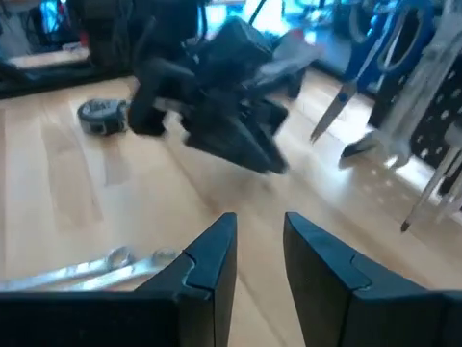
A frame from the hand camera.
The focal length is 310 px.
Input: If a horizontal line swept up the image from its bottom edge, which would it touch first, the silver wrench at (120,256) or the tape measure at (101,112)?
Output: The silver wrench.
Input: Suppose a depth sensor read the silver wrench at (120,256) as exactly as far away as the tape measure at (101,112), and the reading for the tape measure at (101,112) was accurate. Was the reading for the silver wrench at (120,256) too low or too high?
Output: Too high.
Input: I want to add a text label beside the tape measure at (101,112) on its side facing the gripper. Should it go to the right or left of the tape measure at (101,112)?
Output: Right.
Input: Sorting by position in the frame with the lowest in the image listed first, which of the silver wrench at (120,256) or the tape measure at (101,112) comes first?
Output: The silver wrench.
